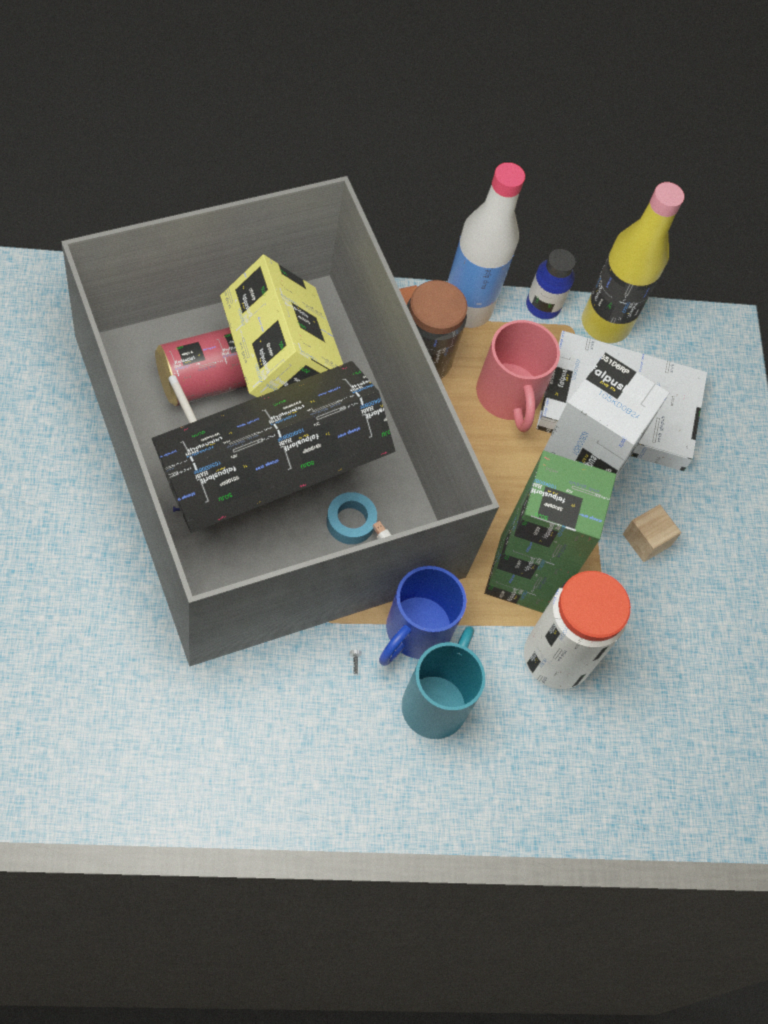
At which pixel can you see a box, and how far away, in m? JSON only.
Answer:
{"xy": [278, 327], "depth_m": 1.296}

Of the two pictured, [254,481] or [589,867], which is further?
[254,481]

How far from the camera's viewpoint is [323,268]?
152.2 centimetres

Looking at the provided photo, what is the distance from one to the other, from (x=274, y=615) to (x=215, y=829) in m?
0.207

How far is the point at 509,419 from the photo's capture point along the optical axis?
148.9 cm

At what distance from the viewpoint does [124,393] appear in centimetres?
143.9

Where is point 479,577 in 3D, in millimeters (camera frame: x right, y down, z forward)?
(100, 68, 1403)

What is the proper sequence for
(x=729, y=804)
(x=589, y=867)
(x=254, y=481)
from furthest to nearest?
1. (x=729, y=804)
2. (x=254, y=481)
3. (x=589, y=867)

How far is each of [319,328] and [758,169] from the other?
150.1 cm

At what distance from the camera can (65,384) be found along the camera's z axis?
1439 mm

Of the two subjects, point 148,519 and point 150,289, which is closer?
point 148,519

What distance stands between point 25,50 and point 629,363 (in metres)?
1.477

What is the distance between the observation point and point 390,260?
2.344m

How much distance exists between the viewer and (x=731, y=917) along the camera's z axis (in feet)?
3.632

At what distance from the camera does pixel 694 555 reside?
1.447 meters

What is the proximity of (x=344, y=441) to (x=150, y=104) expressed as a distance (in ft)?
4.624

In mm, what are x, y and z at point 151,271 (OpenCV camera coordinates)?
(-243, -251, 1405)

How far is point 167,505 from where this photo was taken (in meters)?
1.389
